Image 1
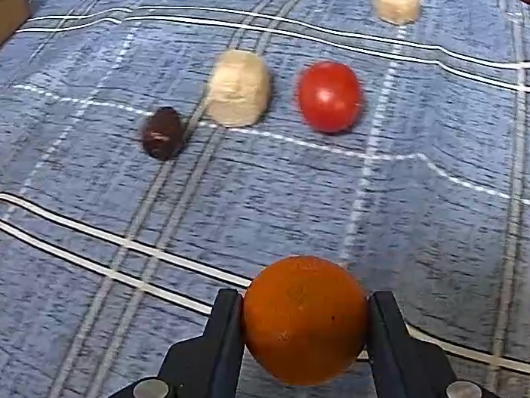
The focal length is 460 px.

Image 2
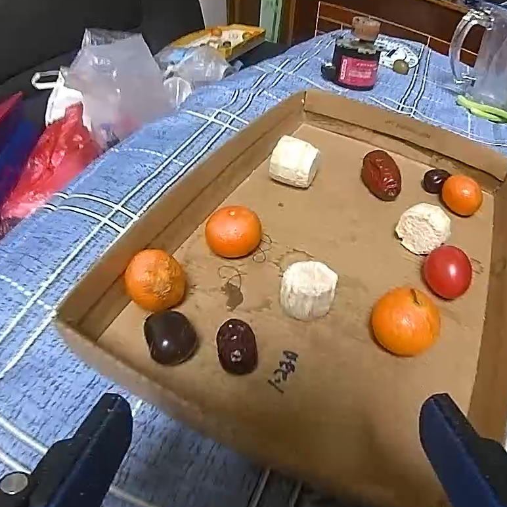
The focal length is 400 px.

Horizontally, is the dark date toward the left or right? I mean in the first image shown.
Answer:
left
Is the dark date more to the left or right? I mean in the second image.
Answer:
right
